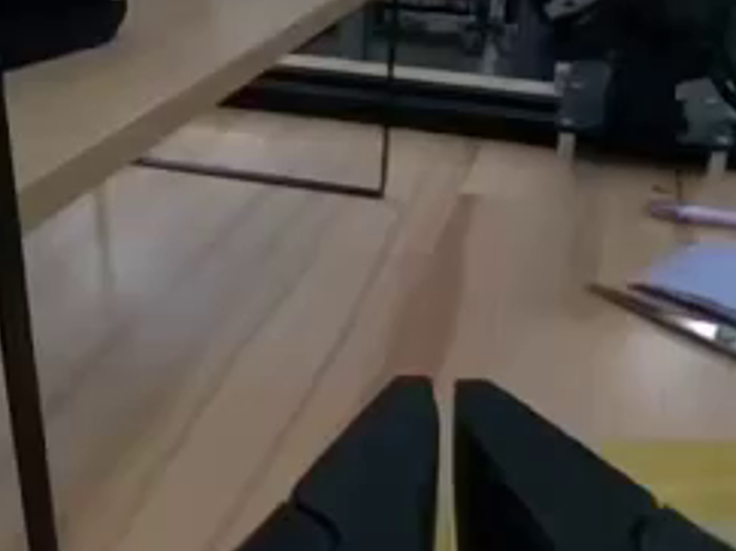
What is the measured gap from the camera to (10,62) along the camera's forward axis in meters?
0.312

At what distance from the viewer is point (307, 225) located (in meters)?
0.578

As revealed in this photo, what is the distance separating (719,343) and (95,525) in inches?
11.86

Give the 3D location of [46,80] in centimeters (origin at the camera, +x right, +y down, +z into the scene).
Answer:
(-10.1, -6.1, 30.7)

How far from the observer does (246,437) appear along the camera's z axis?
1.237 ft

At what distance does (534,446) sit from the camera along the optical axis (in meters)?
0.086

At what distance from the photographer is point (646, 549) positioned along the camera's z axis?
67mm

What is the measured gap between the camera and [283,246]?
0.549 metres

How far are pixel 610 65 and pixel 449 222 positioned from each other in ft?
0.714

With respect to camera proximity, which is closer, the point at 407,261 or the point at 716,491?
the point at 716,491

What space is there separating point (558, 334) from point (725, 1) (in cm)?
21.8

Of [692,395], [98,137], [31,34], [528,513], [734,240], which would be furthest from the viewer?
[734,240]

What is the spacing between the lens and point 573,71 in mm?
779

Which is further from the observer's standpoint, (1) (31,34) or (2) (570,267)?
(2) (570,267)

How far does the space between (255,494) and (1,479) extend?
9.2 cm

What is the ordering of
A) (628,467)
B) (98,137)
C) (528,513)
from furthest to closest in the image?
(628,467) > (98,137) > (528,513)

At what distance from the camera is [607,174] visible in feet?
2.273

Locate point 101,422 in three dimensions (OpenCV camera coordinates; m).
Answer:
(-0.104, 0.057, 0.382)

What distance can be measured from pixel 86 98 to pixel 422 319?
23.0cm

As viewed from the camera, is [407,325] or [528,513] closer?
[528,513]

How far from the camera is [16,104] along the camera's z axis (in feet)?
0.925

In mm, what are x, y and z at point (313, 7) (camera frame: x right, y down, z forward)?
(-24, -119, 433)

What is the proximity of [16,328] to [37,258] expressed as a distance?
313mm
